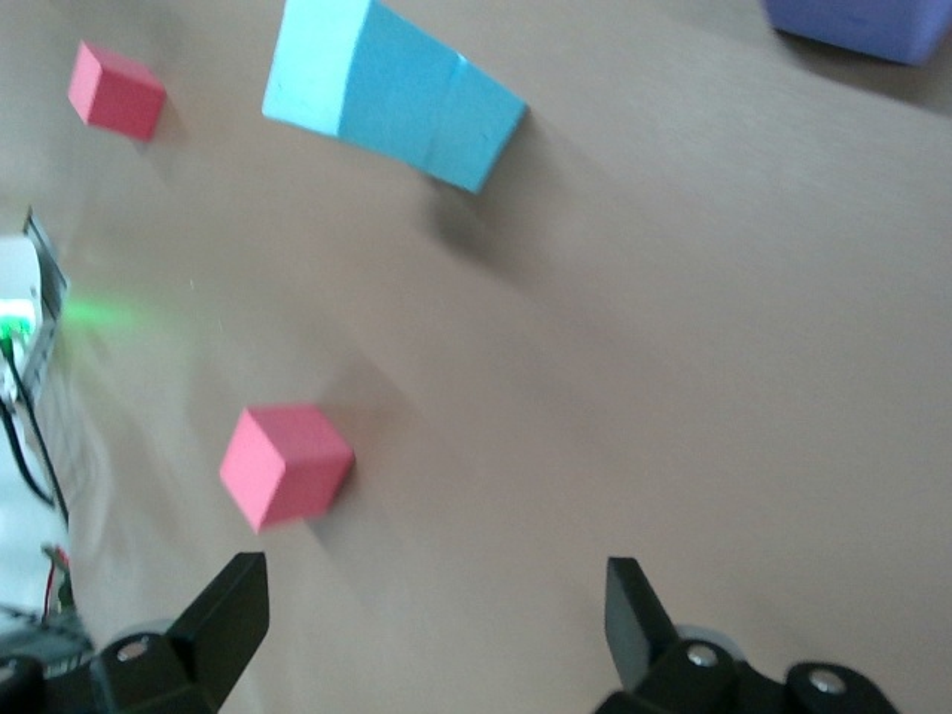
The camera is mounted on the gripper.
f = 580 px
| the block near [286, 464] sideways distance from gripper | left by 11.0 cm |
